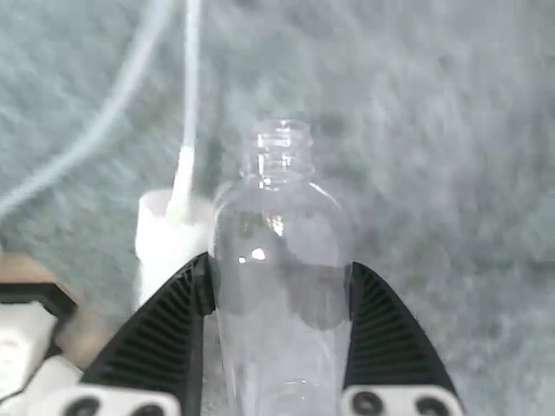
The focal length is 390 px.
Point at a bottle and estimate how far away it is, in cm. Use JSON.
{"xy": [280, 249], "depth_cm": 12.6}
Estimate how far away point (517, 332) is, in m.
0.15
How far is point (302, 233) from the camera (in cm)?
12.4
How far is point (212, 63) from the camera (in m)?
0.11
